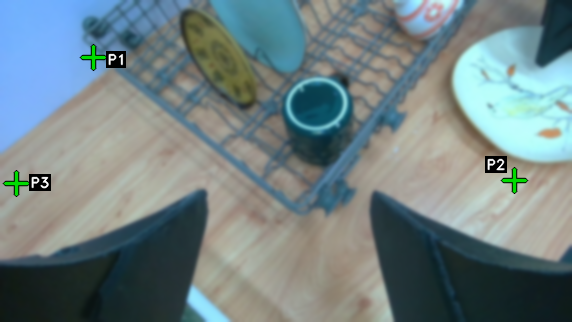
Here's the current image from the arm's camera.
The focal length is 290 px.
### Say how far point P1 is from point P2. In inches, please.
27

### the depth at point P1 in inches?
20

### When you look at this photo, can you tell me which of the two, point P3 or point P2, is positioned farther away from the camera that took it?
point P3

